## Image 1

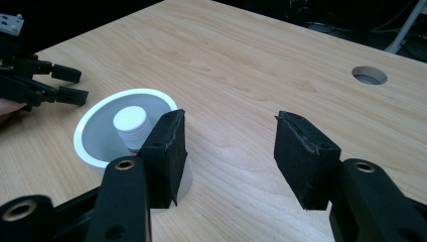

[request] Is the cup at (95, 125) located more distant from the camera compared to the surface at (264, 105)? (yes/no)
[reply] no
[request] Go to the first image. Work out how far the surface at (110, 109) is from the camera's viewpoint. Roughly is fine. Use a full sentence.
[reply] The surface at (110, 109) sits 21 cm from the camera.
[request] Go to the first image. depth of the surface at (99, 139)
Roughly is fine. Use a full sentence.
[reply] The range from the camera to the surface at (99, 139) is 20 cm.
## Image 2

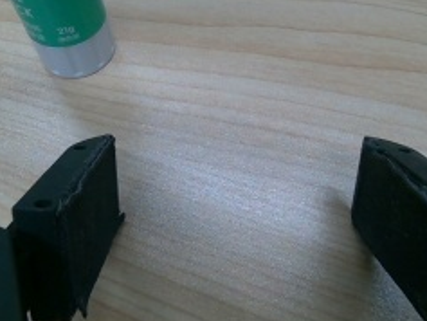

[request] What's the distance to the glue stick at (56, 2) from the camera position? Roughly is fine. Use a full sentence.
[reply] Along the camera's viewing axis, the glue stick at (56, 2) is 10 cm out.
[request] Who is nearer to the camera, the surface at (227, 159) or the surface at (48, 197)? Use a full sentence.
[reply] In the depth comparison of the surface at (227, 159) and the surface at (48, 197), the closer one is the surface at (48, 197).
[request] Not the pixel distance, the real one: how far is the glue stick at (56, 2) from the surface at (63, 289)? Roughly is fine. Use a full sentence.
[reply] A string stretched from the glue stick at (56, 2) to the surface at (63, 289) would measure 7 cm.
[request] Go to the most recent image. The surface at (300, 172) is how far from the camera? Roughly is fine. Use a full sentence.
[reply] Looking through the camera, the surface at (300, 172) is about 11 cm away.
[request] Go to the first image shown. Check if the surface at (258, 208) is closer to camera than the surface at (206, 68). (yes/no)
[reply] yes
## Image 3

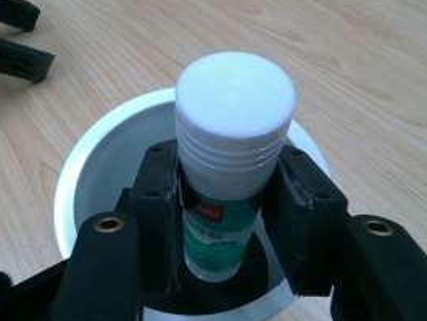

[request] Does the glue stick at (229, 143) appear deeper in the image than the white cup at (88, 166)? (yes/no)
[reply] no
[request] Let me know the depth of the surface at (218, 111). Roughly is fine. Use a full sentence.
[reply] The surface at (218, 111) lies at roughly 7 cm from the camera.
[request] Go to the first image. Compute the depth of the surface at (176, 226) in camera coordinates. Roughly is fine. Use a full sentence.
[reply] In camera coordinates, the surface at (176, 226) has a depth of 21 cm.
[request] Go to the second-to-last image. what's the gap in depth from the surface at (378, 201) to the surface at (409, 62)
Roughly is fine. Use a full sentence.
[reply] The surface at (409, 62) is farther from the camera than the surface at (378, 201) by 5 cm.
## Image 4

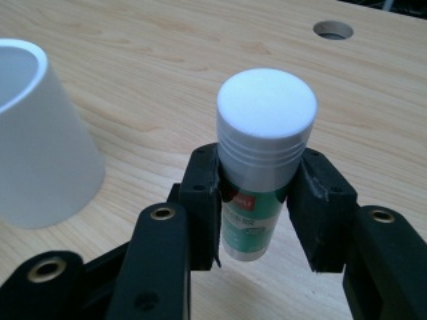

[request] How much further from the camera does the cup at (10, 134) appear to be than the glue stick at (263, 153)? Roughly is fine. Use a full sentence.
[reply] The depth of the cup at (10, 134) minus the depth of the glue stick at (263, 153) comes out to 8 cm.
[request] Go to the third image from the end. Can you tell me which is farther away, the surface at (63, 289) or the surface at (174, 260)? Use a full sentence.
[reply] Between the surface at (63, 289) and the surface at (174, 260), the object deeper in the scene is the surface at (174, 260).
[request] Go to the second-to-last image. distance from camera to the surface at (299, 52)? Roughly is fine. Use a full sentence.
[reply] The surface at (299, 52) sits 29 cm from the camera.
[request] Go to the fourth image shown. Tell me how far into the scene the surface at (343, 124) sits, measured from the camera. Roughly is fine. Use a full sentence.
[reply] In camera coordinates, the surface at (343, 124) has a depth of 25 cm.
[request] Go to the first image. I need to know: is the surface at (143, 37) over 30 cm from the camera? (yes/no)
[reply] yes
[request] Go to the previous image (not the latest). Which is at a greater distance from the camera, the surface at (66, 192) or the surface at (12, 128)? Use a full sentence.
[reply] As for the surface at (66, 192) and the surface at (12, 128), the farther away is the surface at (12, 128).
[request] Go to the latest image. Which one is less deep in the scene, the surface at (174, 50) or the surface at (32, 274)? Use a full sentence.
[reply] Measured from the camera, the closer of the surface at (174, 50) and the surface at (32, 274) is the surface at (32, 274).
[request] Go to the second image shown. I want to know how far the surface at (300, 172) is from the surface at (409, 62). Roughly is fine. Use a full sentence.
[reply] The surface at (300, 172) and the surface at (409, 62) sit about 6 cm from each other.
